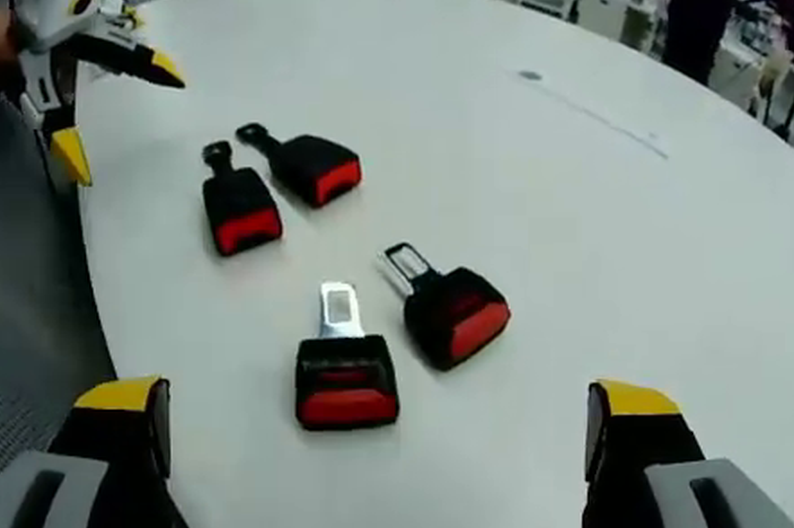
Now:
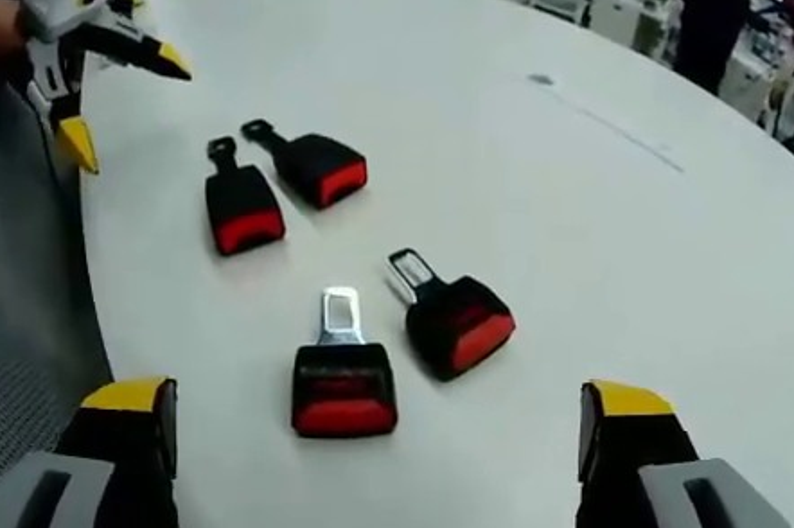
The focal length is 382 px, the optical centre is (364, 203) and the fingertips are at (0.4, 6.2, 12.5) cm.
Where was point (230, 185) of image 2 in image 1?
[227, 188]
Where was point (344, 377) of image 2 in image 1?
[345, 368]
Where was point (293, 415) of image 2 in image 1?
[297, 408]
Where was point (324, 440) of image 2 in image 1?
[328, 432]
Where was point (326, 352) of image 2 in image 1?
[327, 345]
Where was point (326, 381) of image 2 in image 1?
[328, 373]
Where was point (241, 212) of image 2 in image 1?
[239, 213]
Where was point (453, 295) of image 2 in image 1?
[449, 286]
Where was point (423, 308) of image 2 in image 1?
[419, 299]
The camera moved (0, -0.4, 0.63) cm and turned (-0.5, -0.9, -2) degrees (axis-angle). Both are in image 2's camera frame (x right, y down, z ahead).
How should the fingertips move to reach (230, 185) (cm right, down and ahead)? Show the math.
Same point in image 1: (227, 188)
Lens distortion: small
With the camera's turn undone = (227, 188) rotated by (0.5, 0.9, 2) degrees = (234, 180)
Shift in y = 180 - 185 = -5 px, too small to triangulate
Estimated depth: about 27.9 cm
Right of the camera: about -10.2 cm
Down from the camera: about -1.3 cm
Offset = (right, down, depth) - fingertips = (-10.2, -1.3, 27.9) - (0.4, 6.2, 12.5) = (-10.6, -7.5, 15.4) cm
Is that point where the fingertips would close? no
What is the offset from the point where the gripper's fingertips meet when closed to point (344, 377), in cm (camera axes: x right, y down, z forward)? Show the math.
Same point in image 1: (345, 368)
Lens distortion: small
With the camera's turn undone = (345, 368) rotated by (0.5, 0.9, 2) degrees = (345, 363)
Shift in y = 363 - 377 = -14 px
Pixels from centre = 363 - 203 = 160 px
Depth = (focal length * move down - pixels from centre * move ahead) / shift = (382 * (-0.4) - 160 * 0.63) / (-14) = (-152.8 - 100.8) / (-14) = -253.6 / (-14) = 18.1 cm
Right of the camera: about -1.0 cm
Down from the camera: about 8.9 cm
Offset = (right, down, depth) - fingertips = (-1.0, 8.9, 18.1) - (0.4, 6.2, 12.5) = (-1.4, 2.7, 5.6) cm
Is that point where the fingertips would close? no
